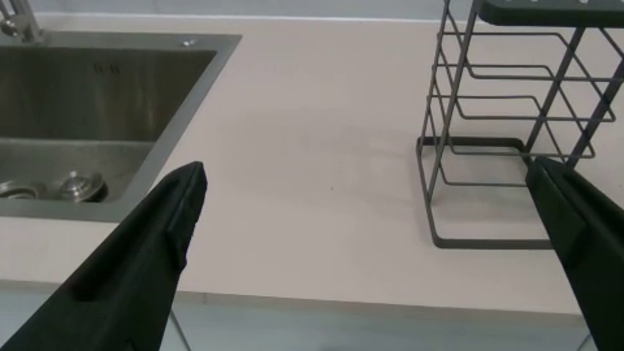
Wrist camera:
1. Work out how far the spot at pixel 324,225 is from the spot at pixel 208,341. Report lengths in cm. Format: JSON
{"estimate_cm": 16.3}
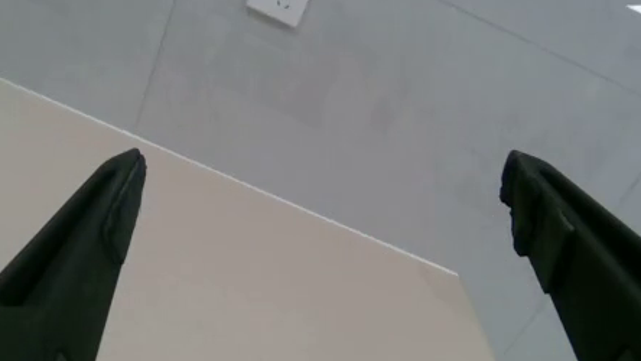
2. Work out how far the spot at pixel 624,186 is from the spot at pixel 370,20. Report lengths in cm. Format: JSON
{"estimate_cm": 51.5}
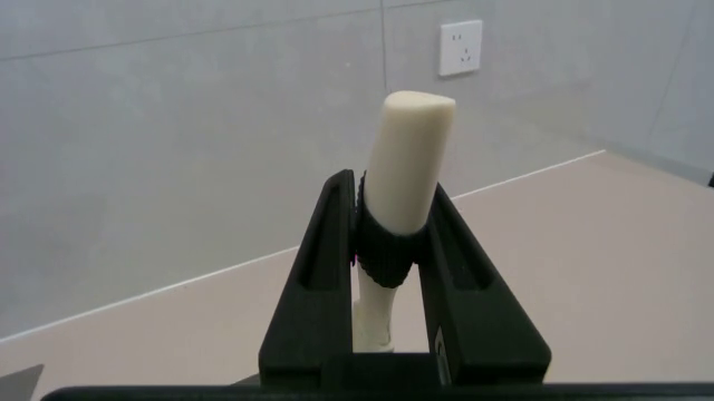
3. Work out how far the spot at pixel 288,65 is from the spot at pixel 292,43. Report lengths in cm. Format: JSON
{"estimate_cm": 3.1}
